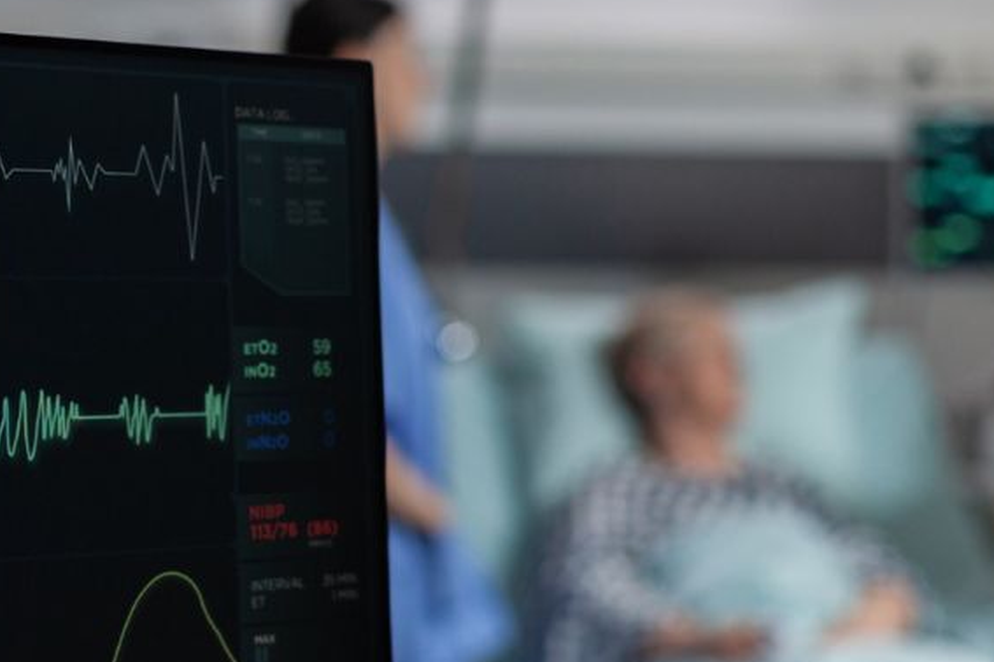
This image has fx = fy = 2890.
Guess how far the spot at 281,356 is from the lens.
8.4 feet

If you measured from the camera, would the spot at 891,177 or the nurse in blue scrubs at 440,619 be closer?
the nurse in blue scrubs at 440,619

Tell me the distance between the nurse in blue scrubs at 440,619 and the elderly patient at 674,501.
2.6 feet

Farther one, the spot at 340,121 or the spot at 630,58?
the spot at 630,58

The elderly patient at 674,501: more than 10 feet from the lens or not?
yep

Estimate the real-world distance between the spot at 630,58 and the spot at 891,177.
1.9 feet

